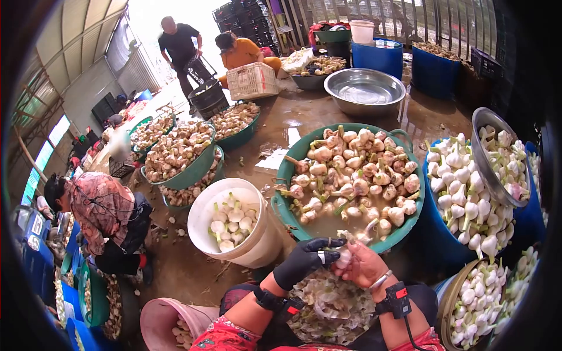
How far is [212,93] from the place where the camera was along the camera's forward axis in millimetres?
1477

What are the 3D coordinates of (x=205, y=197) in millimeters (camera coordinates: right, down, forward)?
(-303, 115, 685)

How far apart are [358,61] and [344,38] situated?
1.592 ft

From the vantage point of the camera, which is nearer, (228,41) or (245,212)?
(245,212)

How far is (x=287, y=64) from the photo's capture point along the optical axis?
167.6 cm

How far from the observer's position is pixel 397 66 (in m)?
1.271

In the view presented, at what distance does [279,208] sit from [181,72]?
2.298 m

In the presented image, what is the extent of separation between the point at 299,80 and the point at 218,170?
1.293m

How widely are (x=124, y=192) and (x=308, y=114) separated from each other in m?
1.575

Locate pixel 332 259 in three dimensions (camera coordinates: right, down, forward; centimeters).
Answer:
(10.1, 17.4, 30.7)

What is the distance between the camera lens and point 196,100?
1457mm

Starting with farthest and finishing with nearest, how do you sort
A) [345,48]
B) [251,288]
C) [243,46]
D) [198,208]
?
1. [345,48]
2. [243,46]
3. [198,208]
4. [251,288]

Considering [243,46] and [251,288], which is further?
[243,46]

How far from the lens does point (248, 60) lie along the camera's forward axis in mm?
1632

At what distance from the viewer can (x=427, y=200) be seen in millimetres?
448

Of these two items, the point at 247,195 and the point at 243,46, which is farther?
the point at 243,46

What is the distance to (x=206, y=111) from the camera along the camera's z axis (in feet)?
5.089

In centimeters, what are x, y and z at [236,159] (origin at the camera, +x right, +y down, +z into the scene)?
(-31.3, -7.1, 126.0)

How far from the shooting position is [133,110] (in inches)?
195.80

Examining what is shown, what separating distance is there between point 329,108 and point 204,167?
112.6cm

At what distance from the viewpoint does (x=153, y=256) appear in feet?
2.998

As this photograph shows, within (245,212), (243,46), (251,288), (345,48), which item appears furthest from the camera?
(345,48)

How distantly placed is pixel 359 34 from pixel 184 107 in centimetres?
260.6
